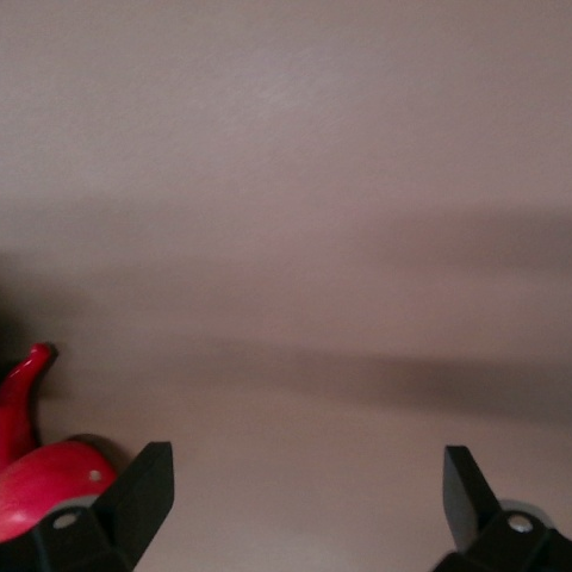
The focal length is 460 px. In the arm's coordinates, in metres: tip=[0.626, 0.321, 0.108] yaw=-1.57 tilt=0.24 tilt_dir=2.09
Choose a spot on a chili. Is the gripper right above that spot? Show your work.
Chili: at (12, 406)
Where the gripper would land: (361, 347)
Gap right in the image ≈ -0.244 m
Gap up in the image ≈ -0.057 m
Image right, in the arm's axes = (cos(yaw), sin(yaw)) = (cos(-1.57), sin(-1.57)) = (0.001, -1.000)
Image up, in the arm's axes = (-sin(yaw), cos(yaw)) = (1.000, 0.001)
Move = gap right × image right + gap up × image up = -0.244 × (0.001, -1.000) + (-0.057) × (1.000, 0.001) = (-0.057, 0.244) m
New position = tip + move = (0.626, 0.321) + (-0.057, 0.244) = (0.569, 0.565) m
Length of the move = √((-0.057)² + 0.244²) = 0.251 m
Lined up (within 0.02 m)? 0.251 ≥ 0.02, so no
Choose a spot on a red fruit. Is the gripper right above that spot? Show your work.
Red fruit: at (36, 489)
Where the gripper would land: (361, 347)
Gap right in the image ≈ -0.191 m
Gap up in the image ≈ -0.086 m
Image right, in the arm's axes = (cos(yaw), sin(yaw)) = (cos(-1.57), sin(-1.57)) = (0.001, -1.000)
Image up, in the arm's axes = (-sin(yaw), cos(yaw)) = (1.000, 0.001)
Move = gap right × image right + gap up × image up = -0.191 × (0.001, -1.000) + (-0.086) × (1.000, 0.001) = (-0.086, 0.191) m
New position = tip + move = (0.626, 0.321) + (-0.086, 0.191) = (0.540, 0.512) m
Length of the move = √((-0.086)² + 0.191²) = 0.209 m
Lined up (within 0.02 m)? 0.209 ≥ 0.02, so no
